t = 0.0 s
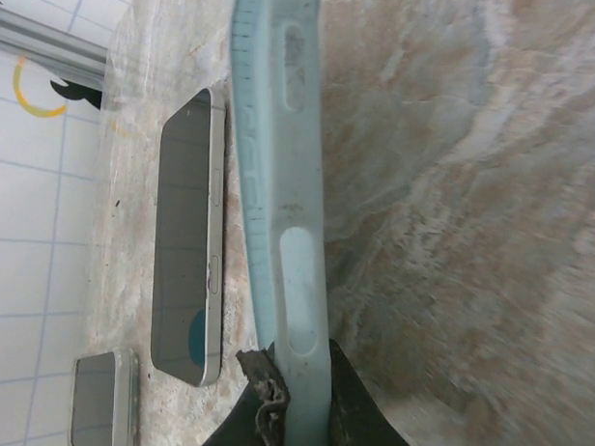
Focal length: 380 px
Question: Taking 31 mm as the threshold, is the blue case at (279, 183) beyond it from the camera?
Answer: yes

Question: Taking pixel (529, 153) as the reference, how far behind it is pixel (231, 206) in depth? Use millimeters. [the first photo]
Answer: It's 96 mm farther away.

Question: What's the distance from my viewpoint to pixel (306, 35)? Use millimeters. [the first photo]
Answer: 70 mm, roughly.

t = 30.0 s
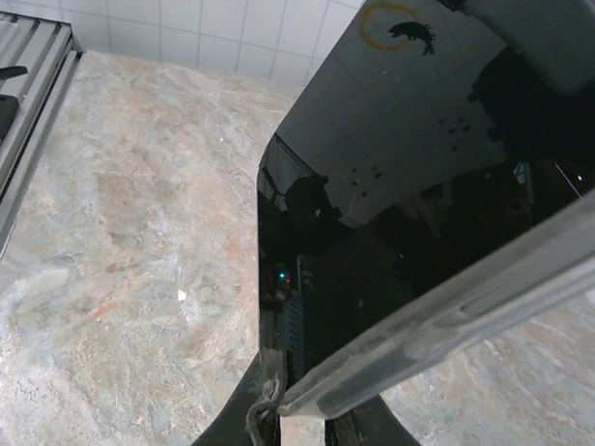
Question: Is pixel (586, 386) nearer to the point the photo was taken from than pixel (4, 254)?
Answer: no

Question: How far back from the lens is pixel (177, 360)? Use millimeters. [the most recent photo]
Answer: It's about 327 mm away.

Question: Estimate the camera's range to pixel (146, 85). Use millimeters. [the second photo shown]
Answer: Looks like 560 mm.

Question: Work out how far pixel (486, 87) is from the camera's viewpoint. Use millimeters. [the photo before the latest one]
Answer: The depth is 93 mm.

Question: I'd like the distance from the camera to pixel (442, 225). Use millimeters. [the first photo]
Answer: 97 mm, roughly.

